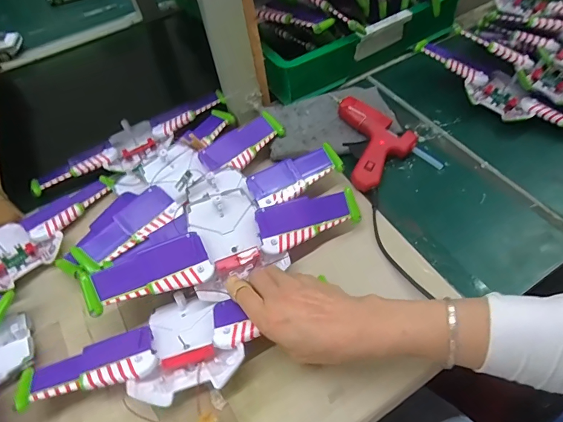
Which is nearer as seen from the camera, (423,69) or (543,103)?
(543,103)

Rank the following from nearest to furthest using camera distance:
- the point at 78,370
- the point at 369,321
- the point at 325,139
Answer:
the point at 369,321 → the point at 78,370 → the point at 325,139

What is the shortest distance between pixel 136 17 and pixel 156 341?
2.402 ft

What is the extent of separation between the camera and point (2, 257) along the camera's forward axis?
0.464 meters

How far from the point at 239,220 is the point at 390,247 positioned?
17.5cm

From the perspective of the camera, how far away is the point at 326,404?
1.199ft

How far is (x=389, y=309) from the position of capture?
0.340 meters

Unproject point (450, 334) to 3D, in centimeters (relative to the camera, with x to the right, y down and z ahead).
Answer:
(13.6, 10.0, 32.1)

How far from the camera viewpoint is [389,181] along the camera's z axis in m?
0.520

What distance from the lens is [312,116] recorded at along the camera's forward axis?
585 mm

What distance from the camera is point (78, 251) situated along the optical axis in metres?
0.450

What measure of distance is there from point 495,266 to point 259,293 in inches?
10.61

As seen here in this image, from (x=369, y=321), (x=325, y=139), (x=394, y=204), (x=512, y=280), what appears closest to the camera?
(x=369, y=321)

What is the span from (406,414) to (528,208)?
1.103 ft

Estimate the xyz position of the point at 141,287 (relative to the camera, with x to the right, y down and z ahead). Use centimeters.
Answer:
(-13.7, 7.5, 40.2)

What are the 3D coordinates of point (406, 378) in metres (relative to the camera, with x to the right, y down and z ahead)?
(0.110, 0.148, 0.352)

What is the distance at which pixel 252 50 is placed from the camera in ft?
1.750

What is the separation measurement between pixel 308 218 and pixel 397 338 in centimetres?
17.6

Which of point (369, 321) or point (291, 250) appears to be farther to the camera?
point (291, 250)

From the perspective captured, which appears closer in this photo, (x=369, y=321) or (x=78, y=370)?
(x=369, y=321)

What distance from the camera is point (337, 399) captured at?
365mm

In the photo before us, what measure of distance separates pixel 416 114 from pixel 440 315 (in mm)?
363

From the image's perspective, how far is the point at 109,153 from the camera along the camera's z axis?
0.579m
